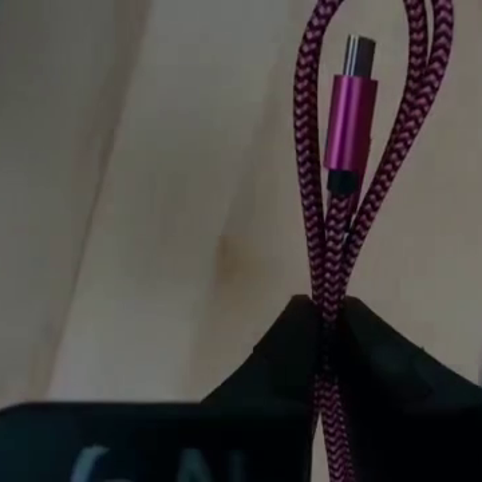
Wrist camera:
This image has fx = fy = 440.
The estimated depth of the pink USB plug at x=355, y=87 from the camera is 8.5 centimetres.
